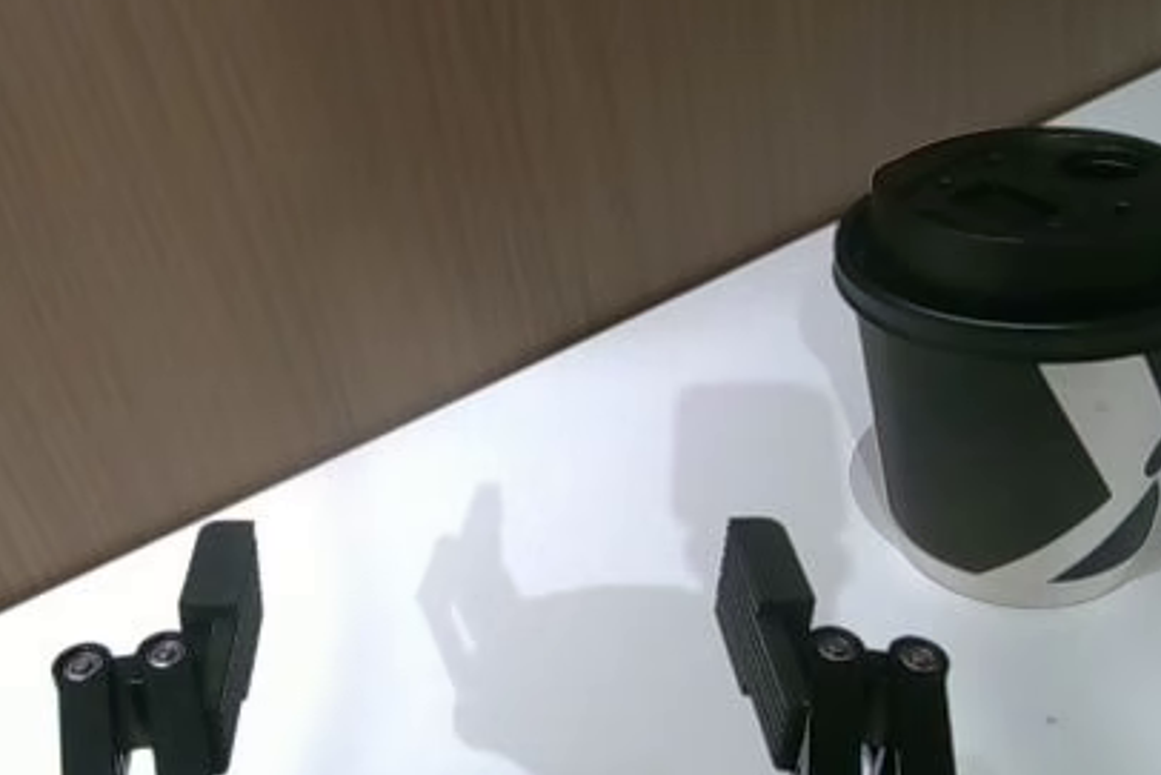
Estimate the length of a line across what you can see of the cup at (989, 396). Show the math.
True size: about 11.8 cm
Edges: (924, 563), (1094, 129)
Size in pixels = sqrt((1094 - 924)^2 + (563 - 129)^2) = 466 px
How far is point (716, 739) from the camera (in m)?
0.261
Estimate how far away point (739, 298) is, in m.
0.421
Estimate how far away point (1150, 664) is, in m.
0.258
